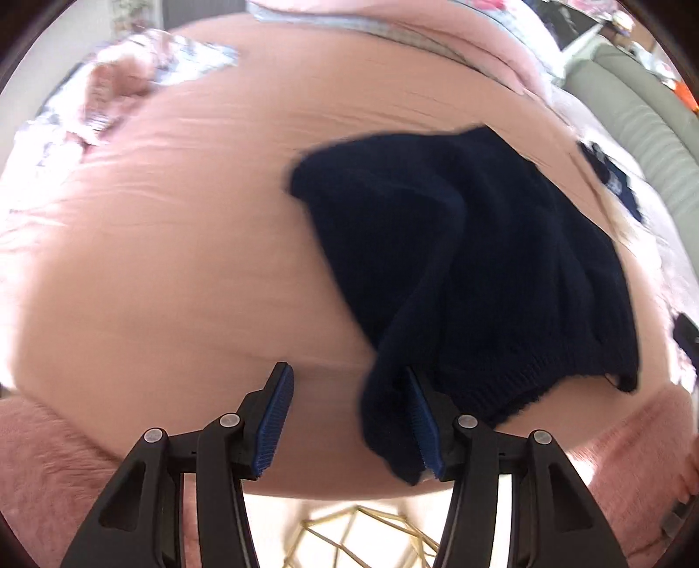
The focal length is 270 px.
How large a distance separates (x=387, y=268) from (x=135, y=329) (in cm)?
15.5

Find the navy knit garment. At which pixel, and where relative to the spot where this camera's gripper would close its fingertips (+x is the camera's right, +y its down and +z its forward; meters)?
(501, 280), offset (0.100, -0.045, 0.022)

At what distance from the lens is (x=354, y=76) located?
29.2 centimetres

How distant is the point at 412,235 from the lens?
154 mm

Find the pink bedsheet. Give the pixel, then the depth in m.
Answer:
[183,261], 0.145 m

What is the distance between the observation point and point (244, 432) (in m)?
0.071

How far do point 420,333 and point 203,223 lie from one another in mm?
151

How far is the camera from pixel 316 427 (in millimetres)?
120

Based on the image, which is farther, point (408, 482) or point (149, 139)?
point (149, 139)

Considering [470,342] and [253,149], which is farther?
[253,149]

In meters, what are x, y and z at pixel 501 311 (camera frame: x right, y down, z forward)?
(0.095, 0.009, 0.145)

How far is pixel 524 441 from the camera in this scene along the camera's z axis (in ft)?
0.211

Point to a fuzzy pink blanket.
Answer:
(65,476)

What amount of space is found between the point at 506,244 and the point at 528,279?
1.17 inches

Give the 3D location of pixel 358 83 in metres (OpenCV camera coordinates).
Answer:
(0.017, -0.290, 0.281)

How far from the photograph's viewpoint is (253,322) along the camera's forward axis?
13.7 centimetres

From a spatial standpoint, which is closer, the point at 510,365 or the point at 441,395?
the point at 441,395

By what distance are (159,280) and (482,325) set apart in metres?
0.196

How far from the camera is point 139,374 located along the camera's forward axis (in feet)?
0.375

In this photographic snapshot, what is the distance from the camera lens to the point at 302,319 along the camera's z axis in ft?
0.464
